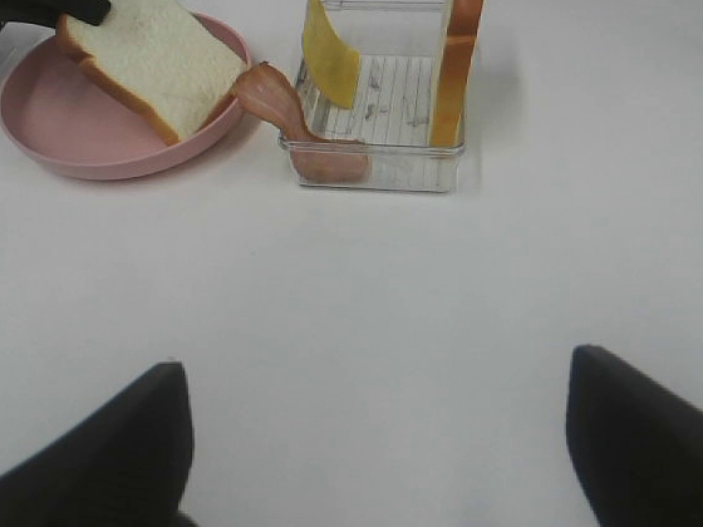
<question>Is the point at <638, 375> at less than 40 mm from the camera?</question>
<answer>no</answer>
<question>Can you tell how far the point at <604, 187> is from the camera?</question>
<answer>460 mm</answer>
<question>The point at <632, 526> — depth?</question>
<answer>98 mm</answer>
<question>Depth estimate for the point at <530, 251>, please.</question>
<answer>428 mm</answer>
